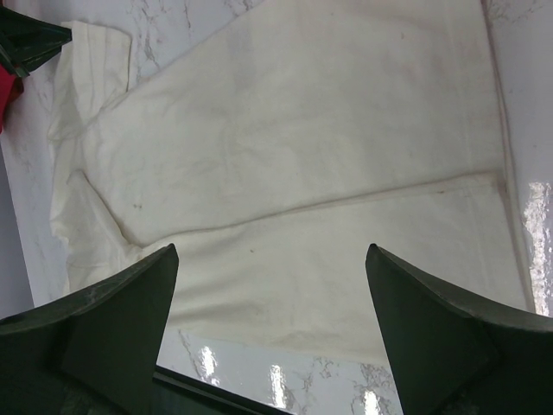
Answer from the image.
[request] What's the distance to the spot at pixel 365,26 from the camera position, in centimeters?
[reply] 26.2 cm
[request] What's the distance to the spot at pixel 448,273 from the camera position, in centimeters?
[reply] 25.7 cm
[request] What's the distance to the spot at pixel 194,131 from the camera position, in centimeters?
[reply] 38.1 cm
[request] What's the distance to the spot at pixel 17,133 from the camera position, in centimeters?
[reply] 64.4 cm
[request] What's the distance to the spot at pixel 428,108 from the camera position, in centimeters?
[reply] 24.7 cm
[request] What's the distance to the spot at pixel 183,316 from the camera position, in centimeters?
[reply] 44.7 cm
